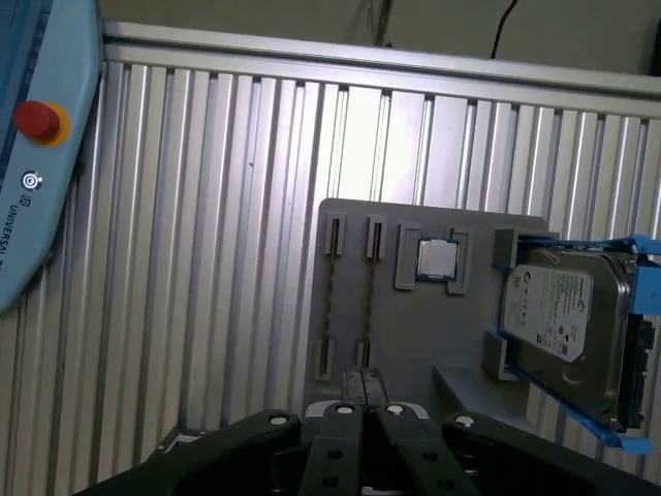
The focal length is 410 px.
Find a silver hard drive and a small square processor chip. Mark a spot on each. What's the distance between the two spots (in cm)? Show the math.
Silver hard drive: pixel (563, 324), depth: about 27.1 cm
Small square processor chip: pixel (436, 258), depth: about 35.5 cm
Gap in the image plane: about 7.7 cm
Depth gap = 35.5 - 27.1 = 8.4 cm
Total distance = sqrt(gap in the image plane^2 + depth gap^2) = sqrt(7.7^2 + 8.4^2) = 11.4 cm
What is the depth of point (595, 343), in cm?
23.9
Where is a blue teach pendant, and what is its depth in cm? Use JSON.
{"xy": [32, 155], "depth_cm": 34.1}
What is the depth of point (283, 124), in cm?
37.0
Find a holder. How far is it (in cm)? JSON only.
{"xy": [413, 342], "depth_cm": 37.0}
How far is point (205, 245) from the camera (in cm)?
37.4
